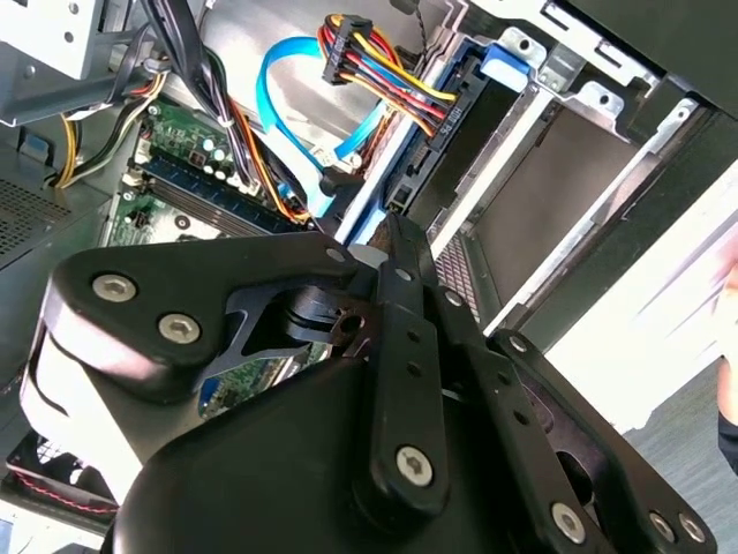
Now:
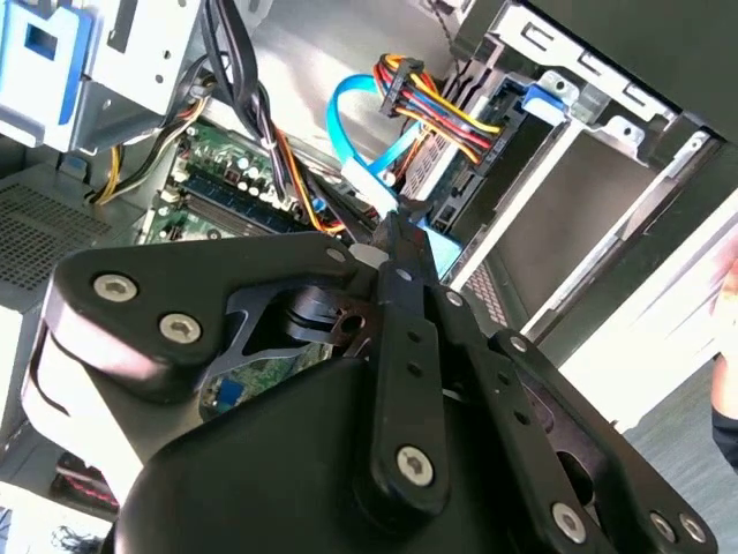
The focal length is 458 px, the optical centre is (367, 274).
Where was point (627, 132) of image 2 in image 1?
[604, 100]
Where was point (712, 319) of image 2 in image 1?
[713, 318]
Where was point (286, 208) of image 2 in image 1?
[253, 193]
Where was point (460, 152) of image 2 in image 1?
[416, 126]
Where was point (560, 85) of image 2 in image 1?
[525, 45]
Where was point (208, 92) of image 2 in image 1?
[165, 67]
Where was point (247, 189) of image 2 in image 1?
[213, 173]
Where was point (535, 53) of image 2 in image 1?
[491, 4]
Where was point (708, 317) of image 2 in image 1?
[709, 317]
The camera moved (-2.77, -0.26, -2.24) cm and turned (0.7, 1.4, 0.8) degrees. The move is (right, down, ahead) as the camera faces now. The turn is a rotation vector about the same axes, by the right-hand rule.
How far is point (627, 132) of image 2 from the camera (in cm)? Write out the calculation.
Same point in image 1: (604, 100)
Lens distortion: small
Without the rotation = (604, 100) rotated by (-0.7, -1.4, -0.8) degrees = (587, 105)
Parallax in x = 587 - 627 = -40 px
Pixels from centre = 587 - 367 = 220 px
Depth = (focal length * move right - pixels from centre * move ahead) / parallax = (458 * (-2.77) - 220 * (-2.24)) / (-40) = (-1268.66 - (-492.8)) / (-40) = -775.86 / (-40) = 19.4 cm
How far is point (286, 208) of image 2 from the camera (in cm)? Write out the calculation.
Same point in image 1: (253, 193)
Lens distortion: small
Without the rotation = (253, 193) rotated by (-0.7, -1.4, -0.8) degrees = (240, 200)
Parallax in x = 240 - 286 = -46 px
Pixels from centre = 240 - 367 = -127 px
Depth = (focal length * move right - pixels from centre * move ahead) / parallax = (458 * (-2.77) - (-127) * (-2.24)) / (-46) = (-1268.66 - 284.48) / (-46) = -1553.14 / (-46) = 33.8 cm
